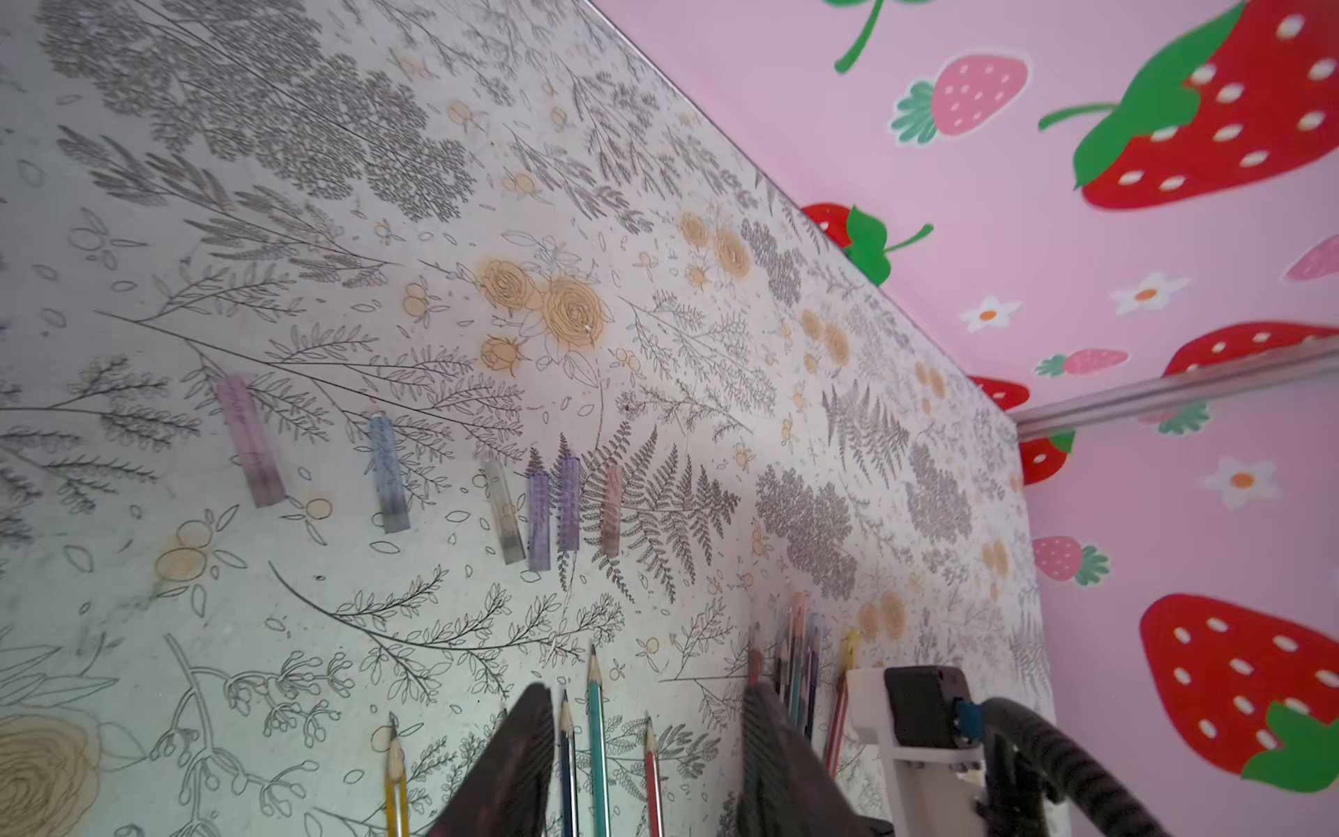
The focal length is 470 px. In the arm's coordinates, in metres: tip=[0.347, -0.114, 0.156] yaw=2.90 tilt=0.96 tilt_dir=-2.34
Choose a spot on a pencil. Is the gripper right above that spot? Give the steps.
Pencil: at (593, 672)
Where the gripper would land: (462, 647)
Gap right in the picture ≈ 0.063 m
Gap up in the picture ≈ -0.014 m
Picture right, in the arm's axes = (cos(yaw), sin(yaw)) = (cos(2.90), sin(2.90)) = (-0.971, 0.239)
Picture up, in the arm's axes = (-sin(yaw), cos(yaw)) = (-0.239, -0.971)
Move = gap right × picture right + gap up × picture up = 0.063 × (-0.971, 0.239) + (-0.014) × (-0.239, -0.971) = (-0.058, 0.029) m
New position = tip + move = (0.347, -0.114) + (-0.058, 0.029) = (0.289, -0.085) m
Length of the move = √((-0.058)² + 0.029²) = 0.065 m
Lined up (within 0.02 m)? 0.065 ≥ 0.02, so no
